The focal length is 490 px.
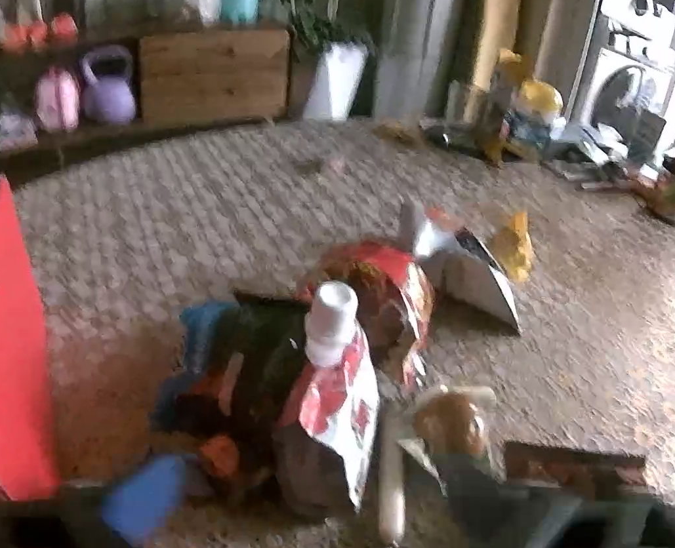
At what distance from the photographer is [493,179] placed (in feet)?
1.890

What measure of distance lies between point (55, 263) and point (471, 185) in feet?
1.442

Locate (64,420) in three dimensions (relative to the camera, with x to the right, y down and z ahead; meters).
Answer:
(-0.154, 0.078, 0.235)

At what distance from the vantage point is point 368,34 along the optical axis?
1.685m

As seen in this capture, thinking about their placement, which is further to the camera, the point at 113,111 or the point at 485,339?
the point at 113,111

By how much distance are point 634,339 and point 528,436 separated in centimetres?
17.4

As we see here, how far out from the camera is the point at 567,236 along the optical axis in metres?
0.487

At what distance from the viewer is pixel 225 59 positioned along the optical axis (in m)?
1.500

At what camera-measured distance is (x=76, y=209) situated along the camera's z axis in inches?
16.35

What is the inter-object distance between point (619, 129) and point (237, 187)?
2.121 m

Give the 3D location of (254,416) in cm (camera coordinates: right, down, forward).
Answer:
(-3.7, 6.3, 21.0)

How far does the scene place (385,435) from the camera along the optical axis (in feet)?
0.805

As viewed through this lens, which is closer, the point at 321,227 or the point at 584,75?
the point at 321,227

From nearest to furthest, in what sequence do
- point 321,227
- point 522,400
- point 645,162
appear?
point 522,400 < point 321,227 < point 645,162

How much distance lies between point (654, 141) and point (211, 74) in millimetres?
1331

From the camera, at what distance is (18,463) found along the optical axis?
0.132 meters

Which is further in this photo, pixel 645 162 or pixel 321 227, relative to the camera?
pixel 645 162

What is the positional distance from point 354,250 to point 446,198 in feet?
0.793

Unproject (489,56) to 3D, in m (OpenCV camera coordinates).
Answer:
(0.558, -0.817, 1.627)

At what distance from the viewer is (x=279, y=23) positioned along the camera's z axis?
1.582 metres

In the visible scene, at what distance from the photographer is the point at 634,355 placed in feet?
1.128

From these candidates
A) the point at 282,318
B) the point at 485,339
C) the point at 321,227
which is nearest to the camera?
the point at 282,318

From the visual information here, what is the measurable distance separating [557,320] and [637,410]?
99 millimetres
